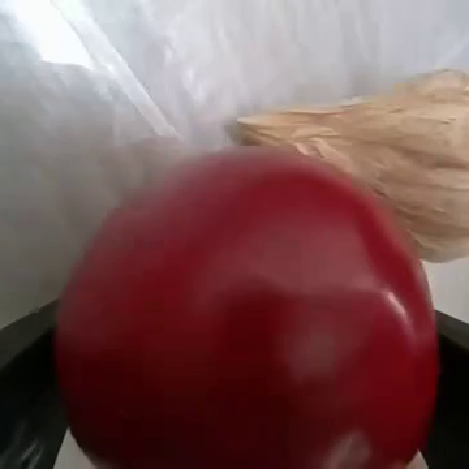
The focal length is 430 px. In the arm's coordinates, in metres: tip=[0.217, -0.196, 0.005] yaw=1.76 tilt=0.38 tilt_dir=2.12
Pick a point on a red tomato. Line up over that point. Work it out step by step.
Red tomato: pixel (246, 339)
Where the gripper would land: (232, 309)
Offset right in the picture ≈ -0.019 m (measured in the arm's xy plane; from this camera angle, the point appears right of the landing spot)
Offset up in the picture ≈ 0.015 m (measured in the arm's xy plane; from this camera angle, the point appears below the landing spot)
Picture right, in the arm's axes = (cos(yaw), sin(yaw)) = (cos(1.76), sin(1.76)) = (-0.188, 0.982)
Picture up, in the arm's axes = (-sin(yaw), cos(yaw)) = (-0.982, -0.188)
Move = offset right × picture right + offset up × picture up = -0.019 × (-0.188, 0.982) + 0.015 × (-0.982, -0.188) = (-0.011, -0.021) m
Target = tip + move = (0.217, -0.196) + (-0.011, -0.021) = (0.206, -0.217) m
Length of the move = √((-0.011)² + (-0.021)²) = 0.024 m
Already lined up (within 0.02 m)? 0.024 ≥ 0.02, so no
